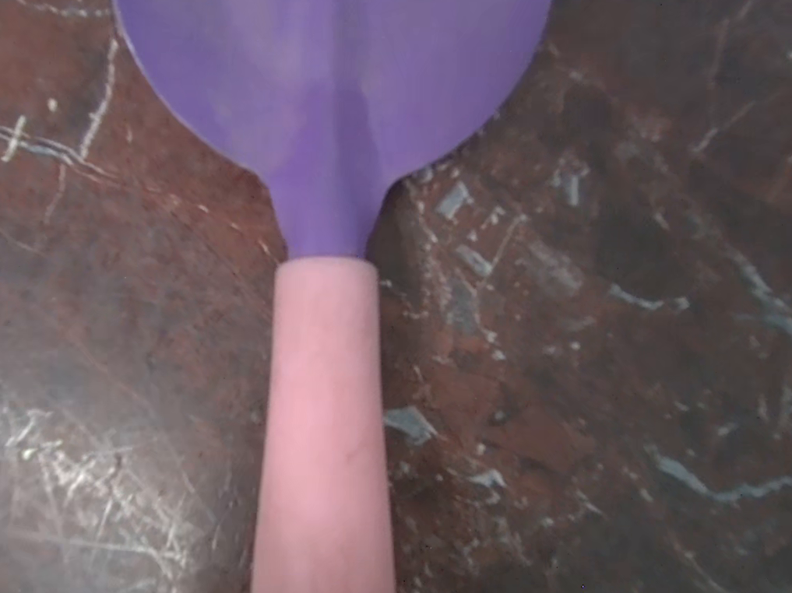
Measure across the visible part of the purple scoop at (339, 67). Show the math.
Physical size ≈ 7.2 cm
Edge pixels: (142, 67), (524, 67)
Size in the image = 524 - 142 = 382 px
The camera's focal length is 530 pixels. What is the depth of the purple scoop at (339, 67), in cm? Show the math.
Depth = focal length · physical size / size in the image = 530 · 7.2 / 382 = 10.0 cm
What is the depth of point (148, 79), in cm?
10.7
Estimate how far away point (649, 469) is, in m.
0.105
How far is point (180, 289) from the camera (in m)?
0.107
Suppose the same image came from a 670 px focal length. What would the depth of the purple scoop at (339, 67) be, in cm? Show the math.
Depth = focal length · physical size / size in the image = 670 · 7.2 / 382 = 12.6 cm
